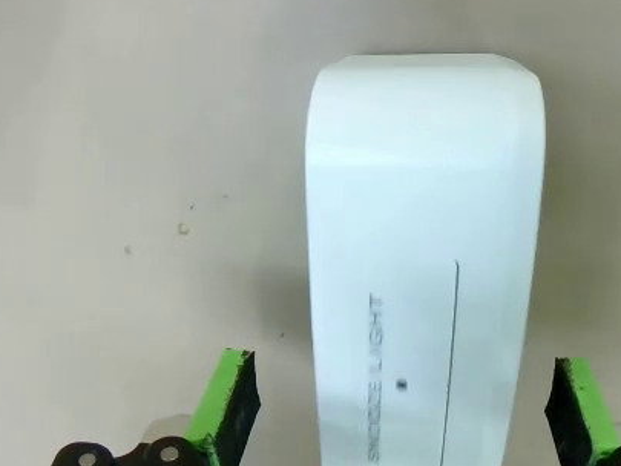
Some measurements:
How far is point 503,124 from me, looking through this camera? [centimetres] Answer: 10.6 centimeters
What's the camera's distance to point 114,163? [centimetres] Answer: 19.6 centimeters
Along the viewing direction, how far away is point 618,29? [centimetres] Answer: 13.4 centimeters
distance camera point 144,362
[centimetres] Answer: 23.1 centimeters
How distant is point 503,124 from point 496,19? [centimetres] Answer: 5.5 centimeters
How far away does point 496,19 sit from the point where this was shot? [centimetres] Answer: 14.3 centimeters
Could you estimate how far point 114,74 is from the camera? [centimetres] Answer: 18.3 centimeters
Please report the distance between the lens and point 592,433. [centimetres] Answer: 9.9 centimeters
